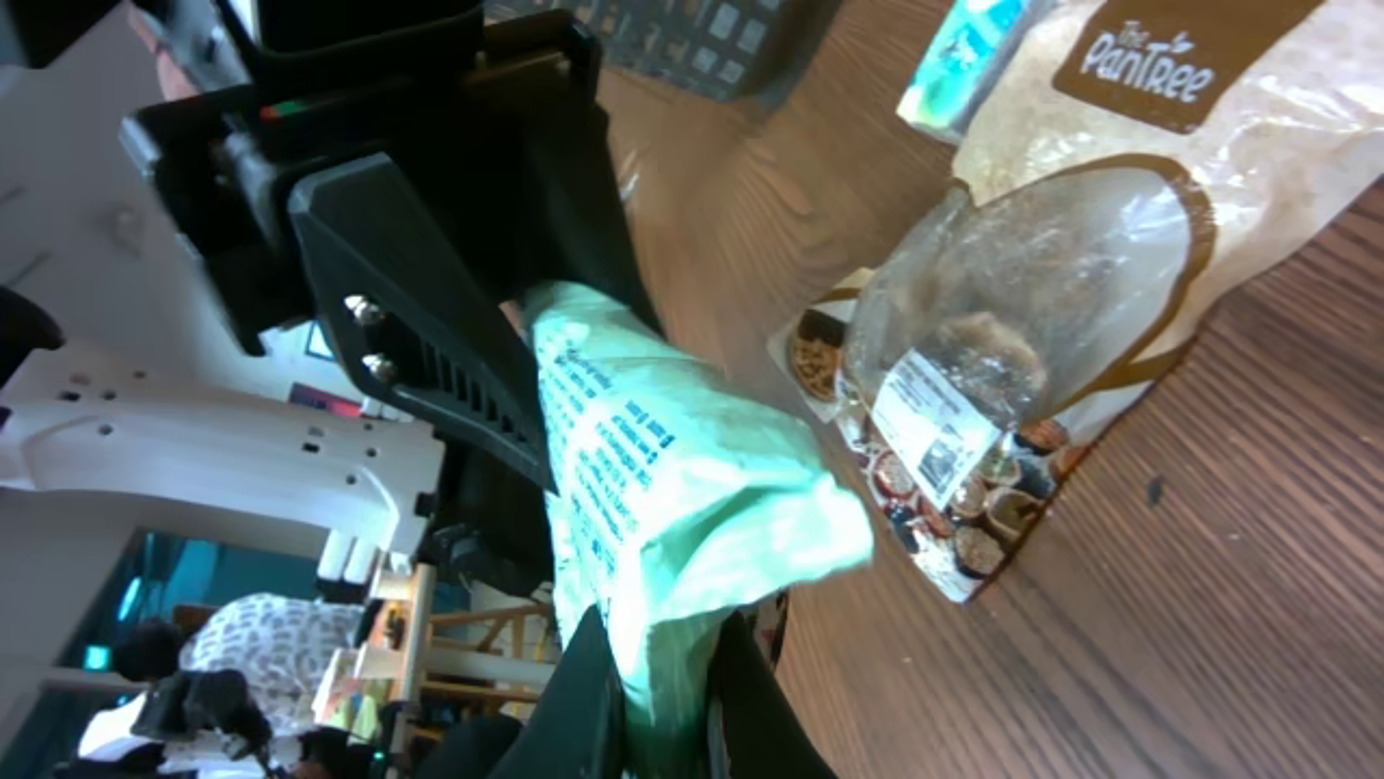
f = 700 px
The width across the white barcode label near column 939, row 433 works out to 47 mm.
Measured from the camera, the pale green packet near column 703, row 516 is 64 mm away.
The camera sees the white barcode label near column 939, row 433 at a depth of 252 mm.
